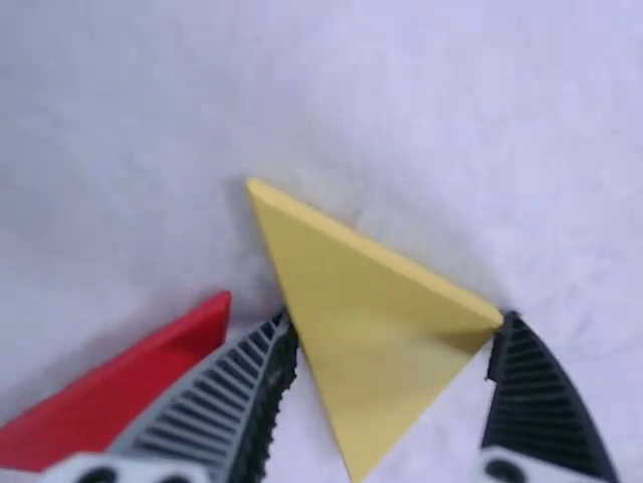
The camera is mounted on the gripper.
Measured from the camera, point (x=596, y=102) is 8.9 centimeters away.
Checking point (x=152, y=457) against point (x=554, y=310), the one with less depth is point (x=152, y=457).
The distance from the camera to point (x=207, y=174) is 9.6 centimeters.
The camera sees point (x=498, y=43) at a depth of 8.4 centimeters.
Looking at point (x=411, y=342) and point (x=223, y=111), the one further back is point (x=411, y=342).
